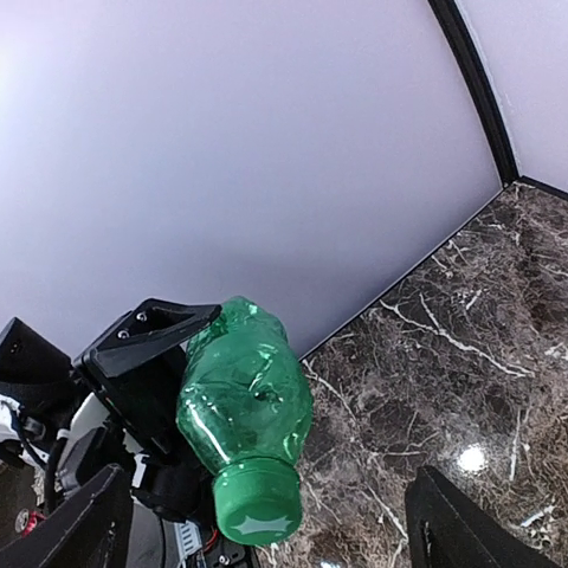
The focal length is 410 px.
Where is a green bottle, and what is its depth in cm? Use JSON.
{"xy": [245, 402], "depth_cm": 16.0}
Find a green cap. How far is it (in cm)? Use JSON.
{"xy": [258, 499], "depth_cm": 12.0}
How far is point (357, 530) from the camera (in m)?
0.418
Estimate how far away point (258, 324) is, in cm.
21.8
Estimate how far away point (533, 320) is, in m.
0.459
